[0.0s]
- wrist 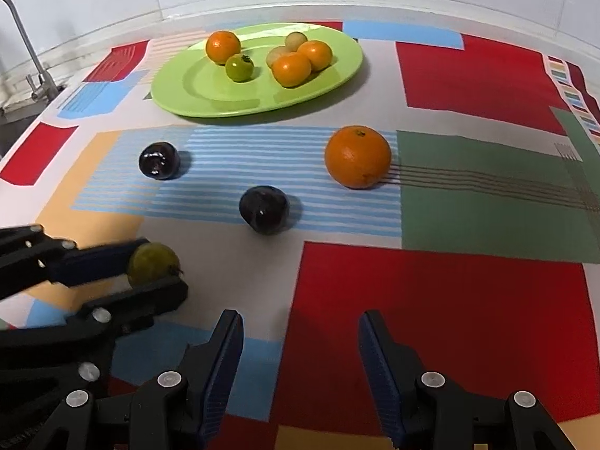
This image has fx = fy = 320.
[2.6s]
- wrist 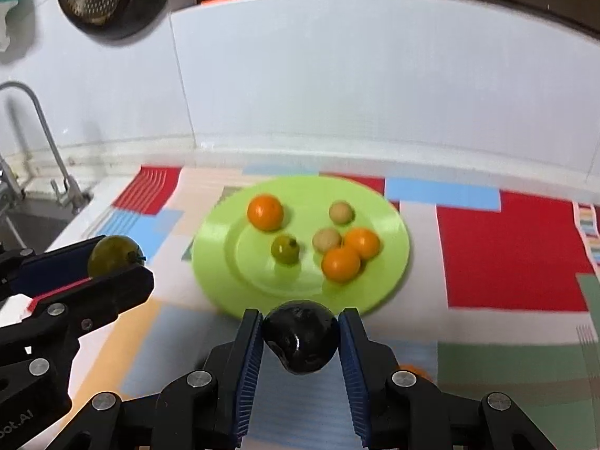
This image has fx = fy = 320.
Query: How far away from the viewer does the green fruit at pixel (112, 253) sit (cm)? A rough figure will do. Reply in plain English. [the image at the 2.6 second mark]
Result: Depth: 12 cm.
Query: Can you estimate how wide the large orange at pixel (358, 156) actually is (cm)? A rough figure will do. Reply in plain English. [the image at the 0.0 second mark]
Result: 4 cm wide.
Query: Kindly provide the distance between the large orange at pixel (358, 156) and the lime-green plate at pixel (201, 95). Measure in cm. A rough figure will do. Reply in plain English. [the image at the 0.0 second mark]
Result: Around 19 cm.
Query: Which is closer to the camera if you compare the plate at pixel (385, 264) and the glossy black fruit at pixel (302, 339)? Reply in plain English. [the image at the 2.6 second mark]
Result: Closer: the glossy black fruit
